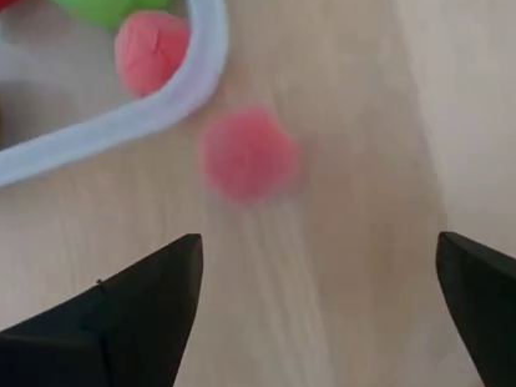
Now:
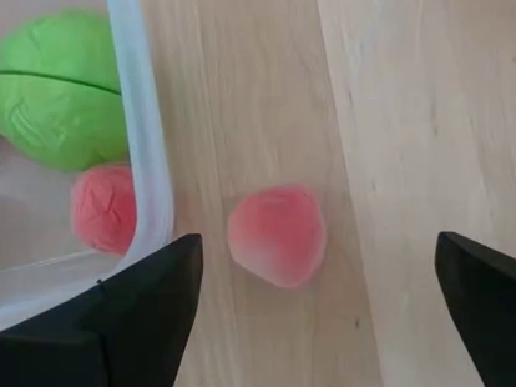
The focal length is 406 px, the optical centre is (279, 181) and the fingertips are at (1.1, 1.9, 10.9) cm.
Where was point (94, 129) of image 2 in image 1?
out of view
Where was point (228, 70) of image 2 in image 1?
out of view
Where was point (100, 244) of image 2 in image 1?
[149, 88]
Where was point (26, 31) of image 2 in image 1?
out of view
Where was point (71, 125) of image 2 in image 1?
out of view
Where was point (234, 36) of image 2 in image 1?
out of view
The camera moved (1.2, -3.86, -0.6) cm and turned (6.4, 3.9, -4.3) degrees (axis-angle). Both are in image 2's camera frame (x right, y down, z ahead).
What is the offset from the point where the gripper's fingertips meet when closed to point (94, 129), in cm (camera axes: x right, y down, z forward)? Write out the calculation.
In image 1: out of view, so can't triangulate
Depth by eye ≈ 12.6 cm
Right of the camera = (x − centre x) × depth / focal length = (94 − 279) × 12.6 / 406 = -5.7 cm
Down from the camera = (y − centre y) × depth / focal length = (129 − 181) × 12.6 / 406 = -1.6 cm
From the fingertips = (right, down, depth) − fingertips = (-5.7, -1.6, 12.6) − (1.1, 1.9, 10.9) = (-6.8, -3.5, 1.7) cm
Between the fingers? no
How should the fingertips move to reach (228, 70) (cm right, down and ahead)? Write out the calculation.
In image 1: out of view, so can't triangulate
Depth by eye ≈ 16.1 cm
Right of the camera = (x − centre x) × depth / focal length = (228 − 279) × 16.1 / 406 = -2.0 cm
Down from the camera = (y − centre y) × depth / focal length = (70 − 181) × 16.1 / 406 = -4.4 cm
From the fingertips = (right, down, depth) − fingertips = (-2.0, -4.4, 16.1) − (1.1, 1.9, 10.9) = (-3.1, -6.3, 5.2) cm
Between the fingers? no
